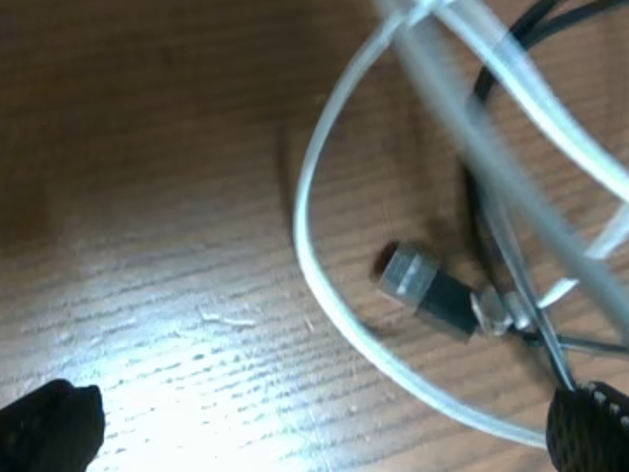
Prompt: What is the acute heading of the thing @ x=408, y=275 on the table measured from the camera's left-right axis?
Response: 34°

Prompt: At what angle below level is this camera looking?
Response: 68°

